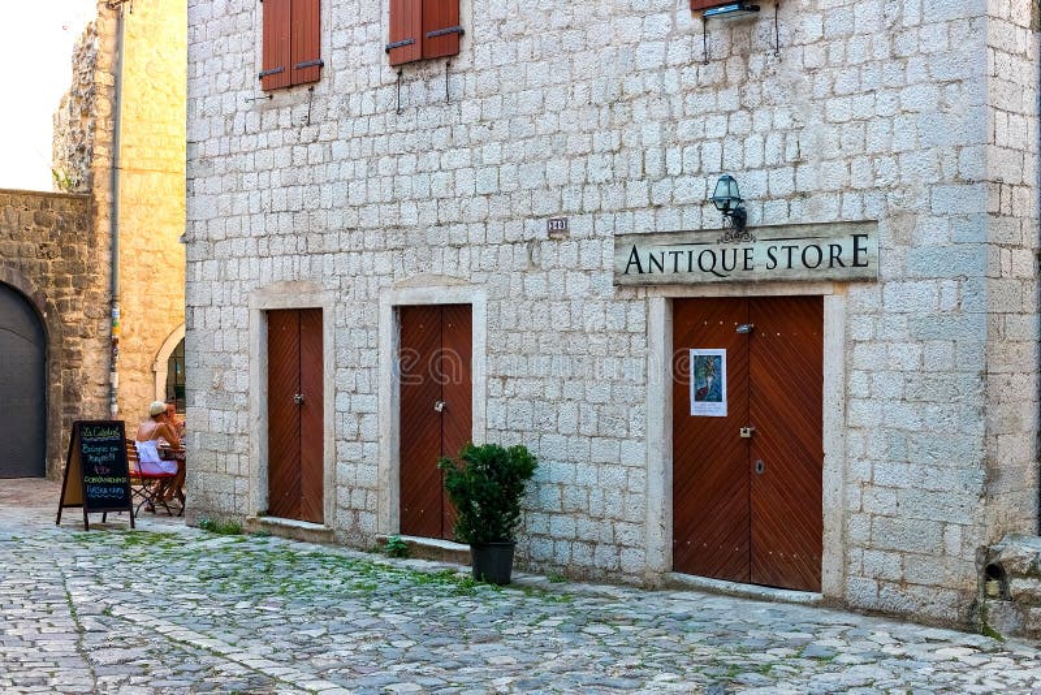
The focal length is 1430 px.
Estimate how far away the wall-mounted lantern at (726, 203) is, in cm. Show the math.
Edge pixels: (720, 175), (739, 232)
Physical size: about 39.4 cm
Apparent size = sqrt((739 - 720)^2 + (232 - 175)^2) = 60 px
Distance from the camera = focal length * physical size / apparent size = 1430 * 39.4 / 60 = 939.0 cm
